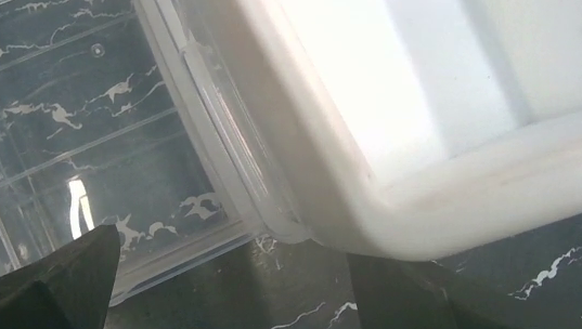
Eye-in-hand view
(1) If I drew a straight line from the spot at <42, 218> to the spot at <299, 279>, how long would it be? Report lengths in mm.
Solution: 165 millimeters
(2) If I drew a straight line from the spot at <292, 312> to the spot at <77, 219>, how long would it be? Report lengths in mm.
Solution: 146 millimeters
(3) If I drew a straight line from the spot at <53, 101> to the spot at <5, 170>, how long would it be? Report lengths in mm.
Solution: 52 millimeters
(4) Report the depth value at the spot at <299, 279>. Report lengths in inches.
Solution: 11.8 inches
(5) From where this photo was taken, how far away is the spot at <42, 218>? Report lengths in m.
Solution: 0.271 meters
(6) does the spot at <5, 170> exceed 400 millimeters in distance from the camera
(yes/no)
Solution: No
